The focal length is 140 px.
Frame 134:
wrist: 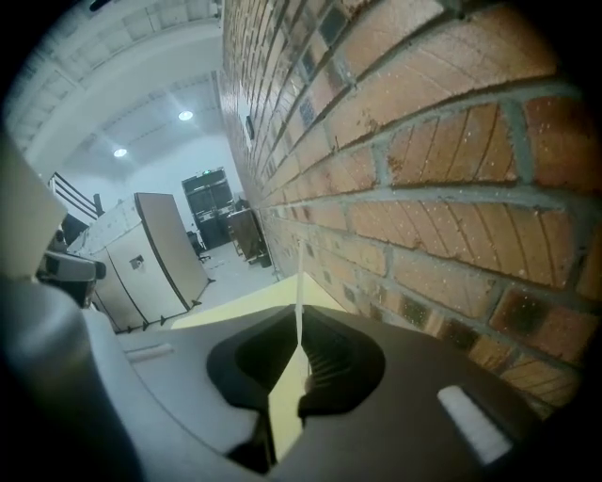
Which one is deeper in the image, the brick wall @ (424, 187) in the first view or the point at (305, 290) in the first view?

point at (305, 290) in the first view

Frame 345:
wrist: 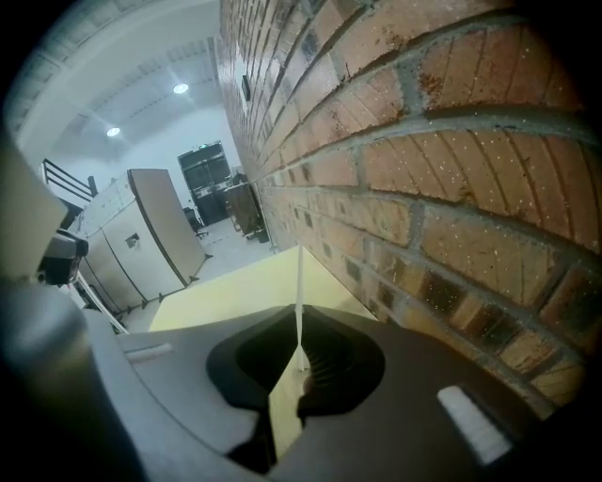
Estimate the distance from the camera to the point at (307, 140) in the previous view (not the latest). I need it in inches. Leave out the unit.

8.8

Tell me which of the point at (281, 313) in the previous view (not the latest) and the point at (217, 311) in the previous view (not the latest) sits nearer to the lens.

point at (281, 313) in the previous view (not the latest)

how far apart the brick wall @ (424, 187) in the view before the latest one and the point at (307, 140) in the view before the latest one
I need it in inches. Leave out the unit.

8.0

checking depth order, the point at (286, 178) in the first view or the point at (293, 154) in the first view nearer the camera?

point at (293, 154) in the first view

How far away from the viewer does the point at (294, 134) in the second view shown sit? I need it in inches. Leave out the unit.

10.1

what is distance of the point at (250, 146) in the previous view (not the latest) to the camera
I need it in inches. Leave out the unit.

28.5

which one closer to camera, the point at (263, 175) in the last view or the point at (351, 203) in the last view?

point at (351, 203) in the last view

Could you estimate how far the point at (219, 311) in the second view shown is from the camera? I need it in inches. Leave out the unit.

13.3

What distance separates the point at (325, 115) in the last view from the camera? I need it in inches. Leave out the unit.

6.2

